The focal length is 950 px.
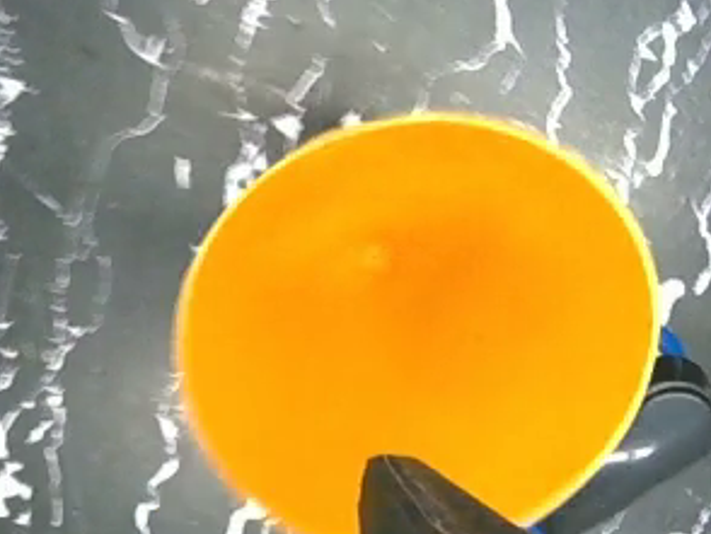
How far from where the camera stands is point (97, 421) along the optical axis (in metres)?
0.343

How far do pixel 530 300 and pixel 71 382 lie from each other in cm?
20.3

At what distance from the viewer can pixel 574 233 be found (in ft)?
0.602

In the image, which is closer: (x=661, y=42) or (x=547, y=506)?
(x=547, y=506)

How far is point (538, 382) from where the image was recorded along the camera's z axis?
194mm

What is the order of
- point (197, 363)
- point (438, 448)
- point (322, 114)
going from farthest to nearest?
1. point (322, 114)
2. point (438, 448)
3. point (197, 363)

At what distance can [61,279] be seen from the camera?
0.334 m

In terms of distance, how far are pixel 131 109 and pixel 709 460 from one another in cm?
23.7

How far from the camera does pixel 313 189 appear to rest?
181mm

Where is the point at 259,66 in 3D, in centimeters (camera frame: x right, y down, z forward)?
(-3.3, -6.7, 32.6)

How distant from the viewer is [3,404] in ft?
1.117

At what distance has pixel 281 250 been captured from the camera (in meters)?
0.191

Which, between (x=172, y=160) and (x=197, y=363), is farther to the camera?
(x=172, y=160)

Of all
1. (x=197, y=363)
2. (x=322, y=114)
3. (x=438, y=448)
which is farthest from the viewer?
(x=322, y=114)

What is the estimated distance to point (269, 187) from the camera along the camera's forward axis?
0.558 ft

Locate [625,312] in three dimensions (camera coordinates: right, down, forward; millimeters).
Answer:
(48, 9, 181)

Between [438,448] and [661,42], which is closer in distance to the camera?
[438,448]

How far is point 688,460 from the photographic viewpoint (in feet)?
0.953

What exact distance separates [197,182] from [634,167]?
0.478ft

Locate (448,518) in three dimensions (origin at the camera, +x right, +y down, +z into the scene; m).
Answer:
(0.011, 0.029, 0.112)

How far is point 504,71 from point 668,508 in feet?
0.543

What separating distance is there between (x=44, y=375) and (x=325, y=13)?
162 millimetres

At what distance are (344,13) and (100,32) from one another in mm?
82
